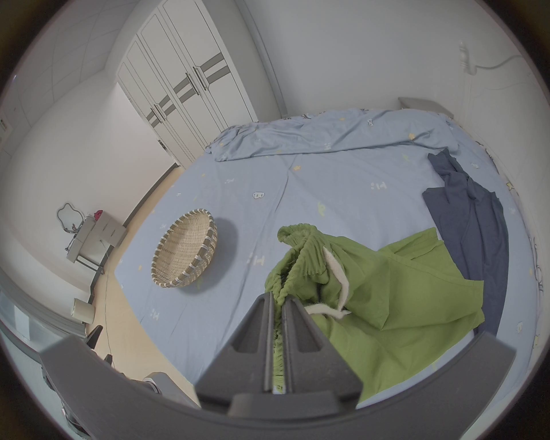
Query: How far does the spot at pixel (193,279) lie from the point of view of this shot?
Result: 14.7 inches from the camera.
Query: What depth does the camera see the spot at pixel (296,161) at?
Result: Roughly 23.2 inches from the viewpoint.
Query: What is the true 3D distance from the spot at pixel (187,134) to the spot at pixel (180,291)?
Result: About 68.0 inches, straight-line.
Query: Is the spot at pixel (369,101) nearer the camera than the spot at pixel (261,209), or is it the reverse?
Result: Closer: the spot at pixel (261,209)
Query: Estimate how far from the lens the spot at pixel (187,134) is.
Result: 55.8 inches.
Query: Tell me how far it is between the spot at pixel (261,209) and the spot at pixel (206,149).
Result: About 40.7 inches.
